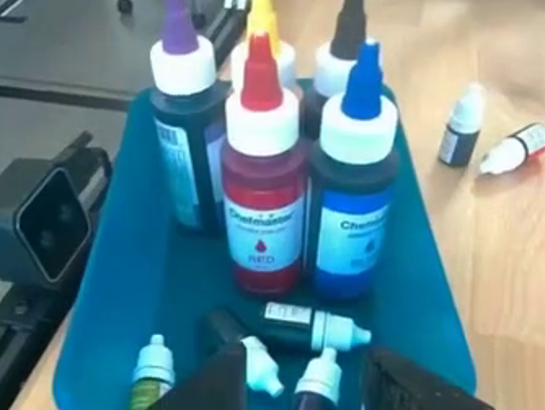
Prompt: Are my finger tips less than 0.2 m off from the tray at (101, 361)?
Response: Yes

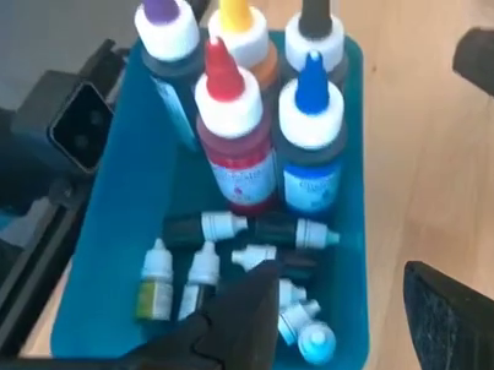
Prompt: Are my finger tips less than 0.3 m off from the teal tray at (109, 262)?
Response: Yes

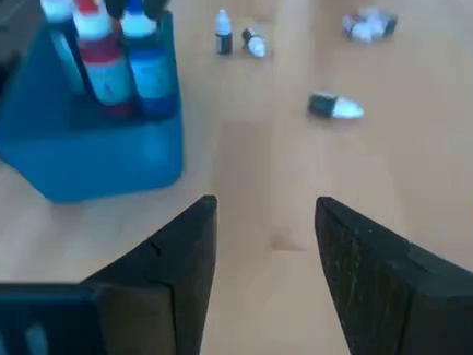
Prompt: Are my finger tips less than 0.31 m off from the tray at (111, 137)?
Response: Yes

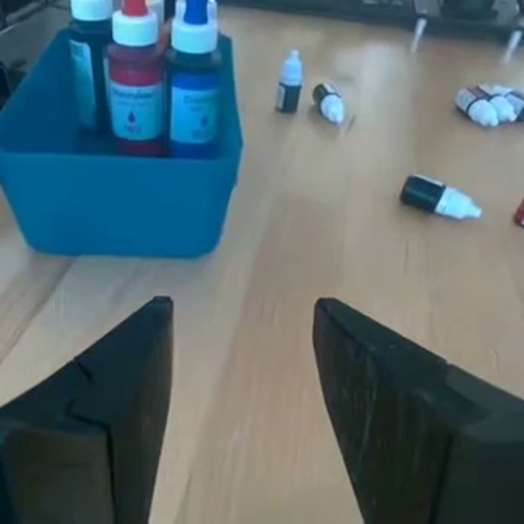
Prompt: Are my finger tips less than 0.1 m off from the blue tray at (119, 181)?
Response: No

